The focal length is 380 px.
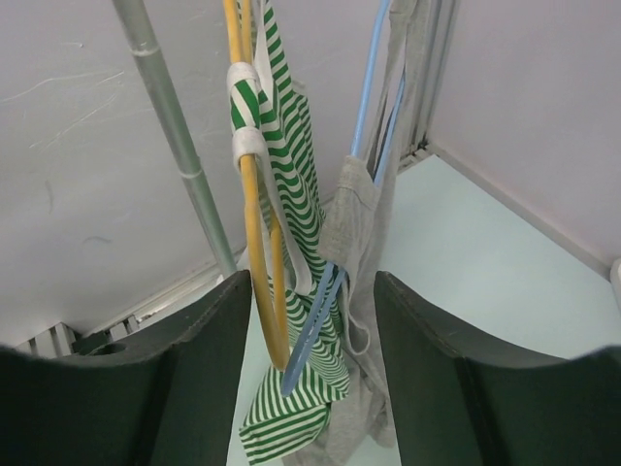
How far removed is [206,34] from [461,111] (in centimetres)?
46.7

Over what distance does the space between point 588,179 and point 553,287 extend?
16.7 cm

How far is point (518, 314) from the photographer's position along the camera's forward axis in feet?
1.780

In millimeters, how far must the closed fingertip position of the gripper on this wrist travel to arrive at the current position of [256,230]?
29

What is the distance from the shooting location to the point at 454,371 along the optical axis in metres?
0.067

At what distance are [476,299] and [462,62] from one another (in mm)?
388

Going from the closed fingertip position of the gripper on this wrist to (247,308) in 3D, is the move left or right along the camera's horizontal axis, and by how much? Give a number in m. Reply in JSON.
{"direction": "left", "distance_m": 0.024}

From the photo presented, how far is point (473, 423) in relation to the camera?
0.061m

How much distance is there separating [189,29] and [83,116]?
148mm

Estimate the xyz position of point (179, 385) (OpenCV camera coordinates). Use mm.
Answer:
(-27, 30, 75)

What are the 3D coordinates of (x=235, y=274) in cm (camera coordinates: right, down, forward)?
(-2.9, 1.4, 13.9)

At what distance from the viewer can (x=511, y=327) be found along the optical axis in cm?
53.1

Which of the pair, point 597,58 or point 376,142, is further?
point 597,58

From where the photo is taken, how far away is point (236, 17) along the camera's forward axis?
17.5cm

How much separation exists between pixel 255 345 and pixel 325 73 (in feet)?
1.328

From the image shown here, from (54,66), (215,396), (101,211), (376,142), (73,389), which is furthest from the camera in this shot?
(101,211)

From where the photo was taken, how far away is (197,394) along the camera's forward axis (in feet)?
0.280

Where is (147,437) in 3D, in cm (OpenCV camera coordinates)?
(-2.9, 3.5, 6.5)

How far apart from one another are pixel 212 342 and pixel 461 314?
517 millimetres

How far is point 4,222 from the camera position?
42.8cm

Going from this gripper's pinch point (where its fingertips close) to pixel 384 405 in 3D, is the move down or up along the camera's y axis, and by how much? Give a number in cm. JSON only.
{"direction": "down", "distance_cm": 18.9}

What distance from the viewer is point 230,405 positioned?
117mm

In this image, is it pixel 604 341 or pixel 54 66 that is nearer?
pixel 54 66

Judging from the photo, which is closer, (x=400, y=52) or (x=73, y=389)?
(x=73, y=389)

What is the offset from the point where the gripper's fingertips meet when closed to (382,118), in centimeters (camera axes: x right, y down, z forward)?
(5.7, -11.2, 15.9)

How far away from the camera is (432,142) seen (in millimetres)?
782

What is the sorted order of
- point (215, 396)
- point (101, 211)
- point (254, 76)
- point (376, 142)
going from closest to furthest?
point (215, 396) < point (254, 76) < point (376, 142) < point (101, 211)
